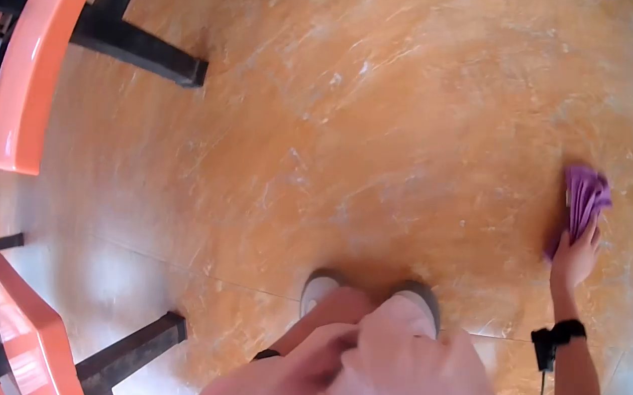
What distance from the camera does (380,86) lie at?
1.669 ft

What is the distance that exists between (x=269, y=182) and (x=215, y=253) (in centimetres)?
18.6

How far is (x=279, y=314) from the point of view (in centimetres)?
56.3

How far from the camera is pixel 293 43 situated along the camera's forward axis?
0.554 metres

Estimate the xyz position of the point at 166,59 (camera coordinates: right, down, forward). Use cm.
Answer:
(-29.4, -26.8, 50.0)

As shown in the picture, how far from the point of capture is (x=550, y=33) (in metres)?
0.423

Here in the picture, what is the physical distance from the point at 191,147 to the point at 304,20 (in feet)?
1.116

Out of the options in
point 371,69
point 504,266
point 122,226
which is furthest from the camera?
point 122,226

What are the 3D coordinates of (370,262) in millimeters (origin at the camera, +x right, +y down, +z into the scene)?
(91, 110, 508)

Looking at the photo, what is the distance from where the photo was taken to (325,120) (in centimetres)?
53.6

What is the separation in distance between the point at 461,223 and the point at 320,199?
0.801ft

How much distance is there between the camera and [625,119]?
0.376 meters

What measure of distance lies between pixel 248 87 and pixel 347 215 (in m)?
0.318

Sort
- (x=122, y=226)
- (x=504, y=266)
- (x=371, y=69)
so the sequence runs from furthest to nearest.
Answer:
(x=122, y=226)
(x=371, y=69)
(x=504, y=266)

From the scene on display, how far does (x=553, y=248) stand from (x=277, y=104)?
57.1cm

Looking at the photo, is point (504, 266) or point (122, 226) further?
point (122, 226)

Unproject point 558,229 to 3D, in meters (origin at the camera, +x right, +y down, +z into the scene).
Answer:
(0.423, 0.044, 0.422)

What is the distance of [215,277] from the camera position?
23.72 inches

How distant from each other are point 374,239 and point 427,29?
0.404 m

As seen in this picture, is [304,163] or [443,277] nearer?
[443,277]

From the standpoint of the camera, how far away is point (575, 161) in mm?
412

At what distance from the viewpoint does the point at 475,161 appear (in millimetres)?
465
